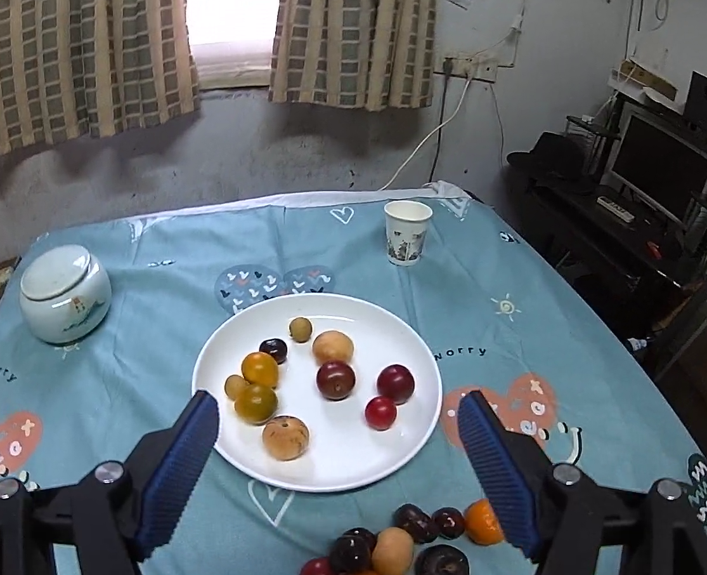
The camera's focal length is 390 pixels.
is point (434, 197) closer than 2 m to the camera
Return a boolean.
True
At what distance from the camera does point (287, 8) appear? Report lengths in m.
0.756
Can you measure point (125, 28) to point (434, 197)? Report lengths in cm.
83.0
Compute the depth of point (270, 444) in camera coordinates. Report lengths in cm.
31.8
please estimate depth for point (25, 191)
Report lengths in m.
0.840
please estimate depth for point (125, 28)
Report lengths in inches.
25.9
